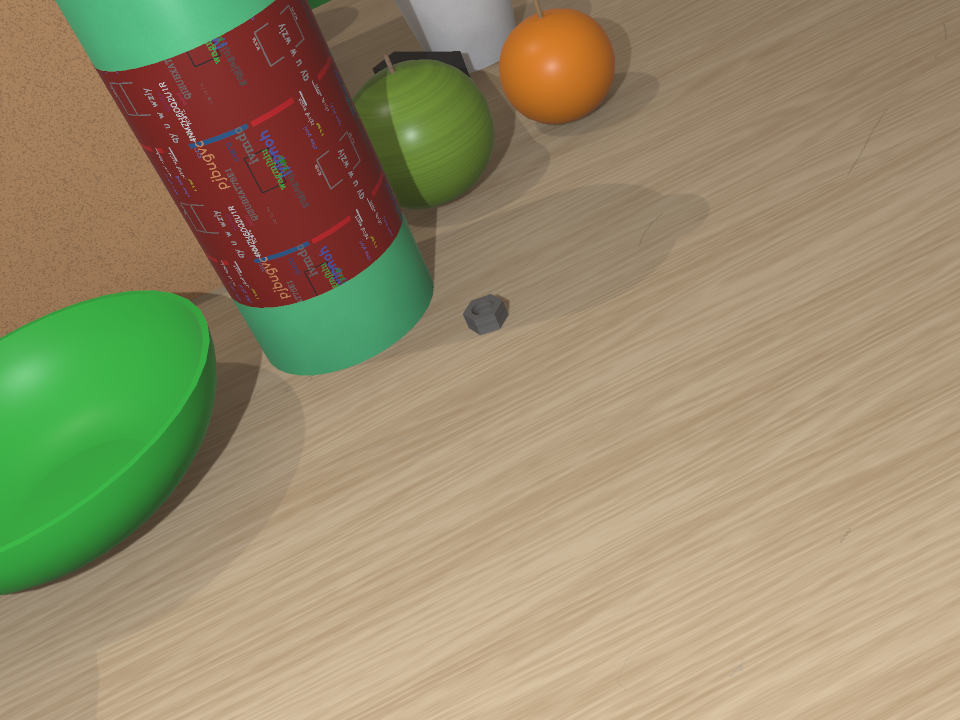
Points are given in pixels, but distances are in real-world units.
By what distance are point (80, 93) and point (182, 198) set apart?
116 mm

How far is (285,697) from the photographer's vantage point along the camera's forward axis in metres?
0.35

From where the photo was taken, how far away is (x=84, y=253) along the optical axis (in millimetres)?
564

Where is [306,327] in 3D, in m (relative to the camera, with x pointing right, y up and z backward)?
(-0.076, 0.014, -0.476)

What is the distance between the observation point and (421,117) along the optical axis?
1.732 feet

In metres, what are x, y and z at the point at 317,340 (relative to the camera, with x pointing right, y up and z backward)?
(-0.072, 0.009, -0.481)

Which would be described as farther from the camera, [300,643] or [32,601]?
[32,601]

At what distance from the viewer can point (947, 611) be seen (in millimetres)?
299

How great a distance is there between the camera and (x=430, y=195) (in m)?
0.55

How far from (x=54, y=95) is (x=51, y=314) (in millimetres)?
104

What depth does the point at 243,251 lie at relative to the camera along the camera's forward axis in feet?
1.49

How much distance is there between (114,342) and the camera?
20.38 inches

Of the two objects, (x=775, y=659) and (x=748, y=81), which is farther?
(x=748, y=81)

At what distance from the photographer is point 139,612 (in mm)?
411

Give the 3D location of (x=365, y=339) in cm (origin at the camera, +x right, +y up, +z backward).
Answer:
(-5.1, 0.9, -48.4)

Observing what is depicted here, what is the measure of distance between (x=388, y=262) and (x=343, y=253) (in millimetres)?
25

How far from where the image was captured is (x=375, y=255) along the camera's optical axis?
47.2 centimetres

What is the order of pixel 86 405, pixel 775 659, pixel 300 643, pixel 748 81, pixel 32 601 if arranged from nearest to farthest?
pixel 775 659 < pixel 300 643 < pixel 32 601 < pixel 86 405 < pixel 748 81

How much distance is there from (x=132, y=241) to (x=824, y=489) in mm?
379

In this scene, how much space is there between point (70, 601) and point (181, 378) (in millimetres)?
112

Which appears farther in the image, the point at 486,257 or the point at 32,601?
the point at 486,257

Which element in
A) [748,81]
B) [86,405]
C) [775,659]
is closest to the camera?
[775,659]

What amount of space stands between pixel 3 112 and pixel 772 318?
36.7 cm
